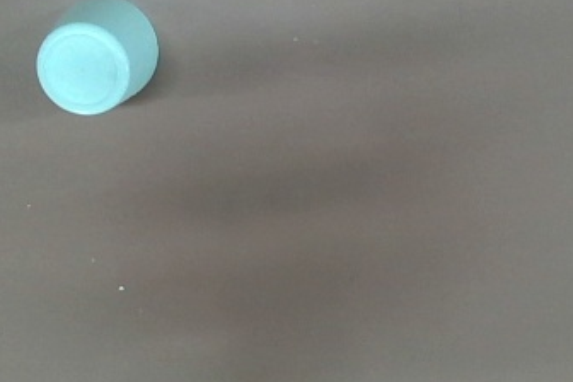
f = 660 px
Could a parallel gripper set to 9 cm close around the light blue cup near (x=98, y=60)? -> yes
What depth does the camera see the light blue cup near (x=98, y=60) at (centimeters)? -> approx. 39.7 cm
